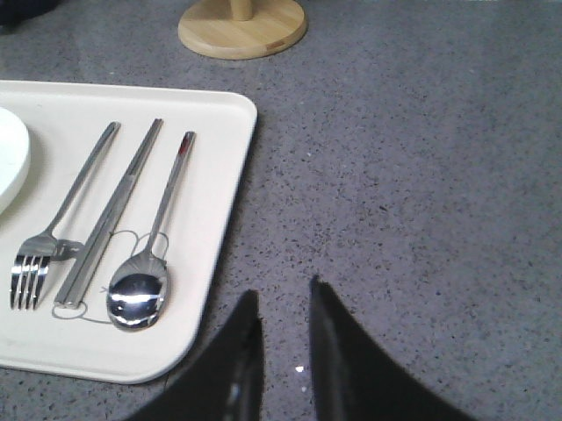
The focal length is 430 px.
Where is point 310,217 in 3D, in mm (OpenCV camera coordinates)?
(24, 12, 317)

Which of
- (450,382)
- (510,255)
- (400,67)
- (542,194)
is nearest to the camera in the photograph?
(450,382)

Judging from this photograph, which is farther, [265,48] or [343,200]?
[265,48]

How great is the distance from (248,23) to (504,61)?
27.5cm

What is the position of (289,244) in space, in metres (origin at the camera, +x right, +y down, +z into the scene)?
(0.008, 0.031, 0.301)

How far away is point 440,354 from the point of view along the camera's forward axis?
0.246 meters

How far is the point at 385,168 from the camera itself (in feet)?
1.143

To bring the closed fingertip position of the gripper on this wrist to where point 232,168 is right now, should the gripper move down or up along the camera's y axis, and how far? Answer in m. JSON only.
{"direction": "up", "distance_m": 0.058}

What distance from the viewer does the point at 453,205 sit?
1.049 ft

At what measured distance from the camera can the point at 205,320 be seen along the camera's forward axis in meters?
0.265

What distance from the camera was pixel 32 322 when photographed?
10.53 inches

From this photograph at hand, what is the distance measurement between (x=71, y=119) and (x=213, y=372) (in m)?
0.386

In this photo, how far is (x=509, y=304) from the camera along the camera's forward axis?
0.869 feet

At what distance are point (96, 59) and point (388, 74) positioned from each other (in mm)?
313

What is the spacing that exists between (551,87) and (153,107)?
0.379 metres

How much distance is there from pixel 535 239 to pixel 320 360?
263mm

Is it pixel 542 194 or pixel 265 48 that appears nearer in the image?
pixel 542 194

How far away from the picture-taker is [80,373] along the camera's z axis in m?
0.233

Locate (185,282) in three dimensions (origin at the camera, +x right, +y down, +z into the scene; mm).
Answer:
(-60, 54, 282)

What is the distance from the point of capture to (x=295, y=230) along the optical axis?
1.015ft

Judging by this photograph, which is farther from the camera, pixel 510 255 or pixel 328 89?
pixel 328 89

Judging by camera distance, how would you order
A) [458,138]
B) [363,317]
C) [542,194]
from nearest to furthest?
[363,317] < [542,194] < [458,138]

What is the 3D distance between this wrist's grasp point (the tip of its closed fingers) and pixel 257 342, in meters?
0.027

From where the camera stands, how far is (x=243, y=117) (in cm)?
39.3

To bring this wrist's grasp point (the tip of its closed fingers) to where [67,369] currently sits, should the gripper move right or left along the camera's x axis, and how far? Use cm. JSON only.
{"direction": "left", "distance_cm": 11.7}

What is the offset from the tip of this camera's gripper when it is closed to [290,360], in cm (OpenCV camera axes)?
(0.4, 5.9, 13.0)

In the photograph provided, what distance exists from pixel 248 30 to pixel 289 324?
0.347 metres
